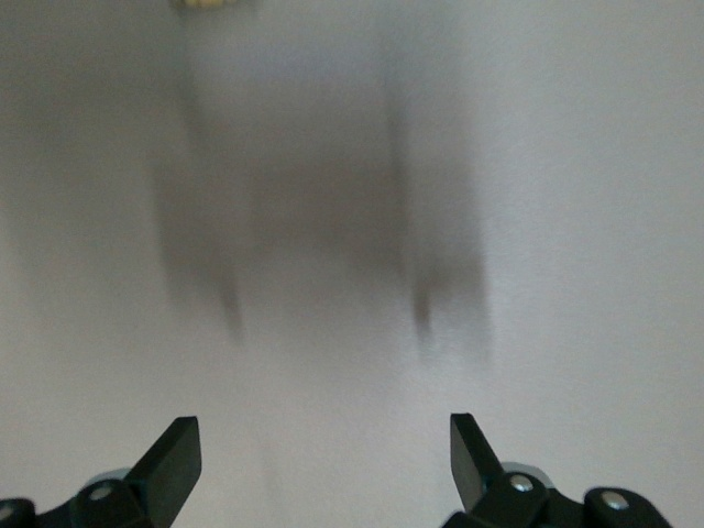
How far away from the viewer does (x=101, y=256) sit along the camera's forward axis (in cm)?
21.2

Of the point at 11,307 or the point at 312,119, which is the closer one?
the point at 312,119

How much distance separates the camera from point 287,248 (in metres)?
0.202

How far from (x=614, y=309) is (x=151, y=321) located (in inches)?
8.82

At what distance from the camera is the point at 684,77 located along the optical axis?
17.2 cm

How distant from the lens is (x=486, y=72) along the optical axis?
179mm

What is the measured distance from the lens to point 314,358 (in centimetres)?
21.2

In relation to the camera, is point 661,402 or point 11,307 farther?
point 11,307

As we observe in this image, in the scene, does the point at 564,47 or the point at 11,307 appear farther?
the point at 11,307

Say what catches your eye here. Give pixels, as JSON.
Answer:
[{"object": "car", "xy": [210, 3]}]

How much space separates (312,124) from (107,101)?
9.8 centimetres

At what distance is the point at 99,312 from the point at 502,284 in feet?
0.662

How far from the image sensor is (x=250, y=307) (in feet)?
0.688

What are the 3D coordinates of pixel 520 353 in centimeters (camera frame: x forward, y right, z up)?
(20.1, 7.9, -4.2)

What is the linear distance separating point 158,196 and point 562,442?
230 millimetres

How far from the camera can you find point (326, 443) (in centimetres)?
22.1

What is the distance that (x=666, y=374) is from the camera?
0.197 meters

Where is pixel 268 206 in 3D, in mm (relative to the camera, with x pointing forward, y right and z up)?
(199, -40, 28)
